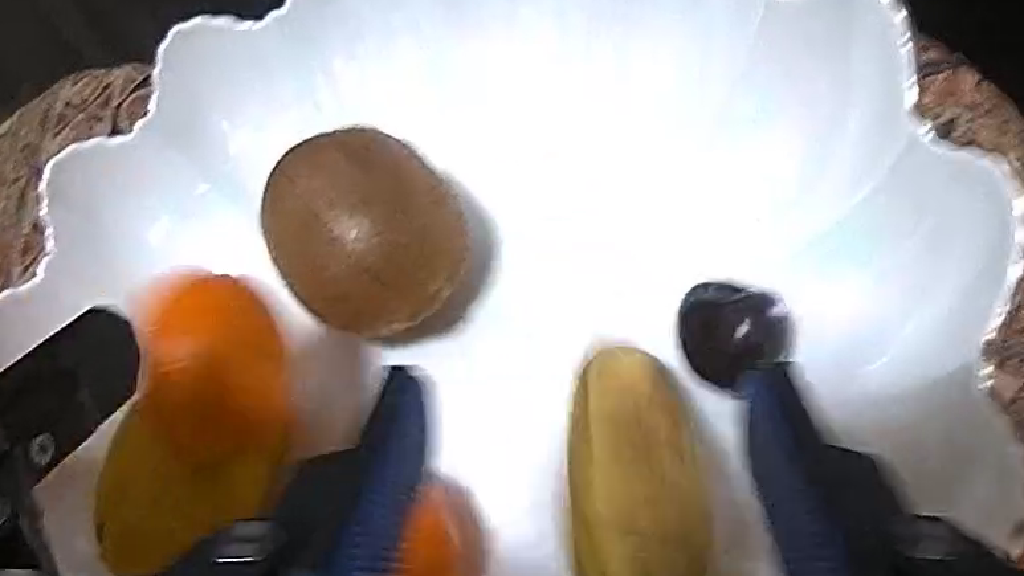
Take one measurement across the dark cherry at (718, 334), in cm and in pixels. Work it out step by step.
Actual size ≈ 2.7 cm
Edge pixels: (684, 354), (778, 300)
Size in the image = sqrt((778 - 684)^2 + (354 - 300)^2) = 108 px
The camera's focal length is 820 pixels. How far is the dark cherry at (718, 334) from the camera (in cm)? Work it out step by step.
Distance from the camera = focal length * actual size / size in the image = 820 * 2.7 / 108 = 20.5 cm
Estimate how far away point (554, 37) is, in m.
0.25
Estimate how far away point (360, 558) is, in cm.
7.8
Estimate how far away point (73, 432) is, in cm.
11.0
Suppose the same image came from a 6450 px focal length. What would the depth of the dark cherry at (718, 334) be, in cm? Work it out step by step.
Distance from the camera = focal length * actual size / size in the image = 6450 * 2.7 / 108 = 161.2 cm
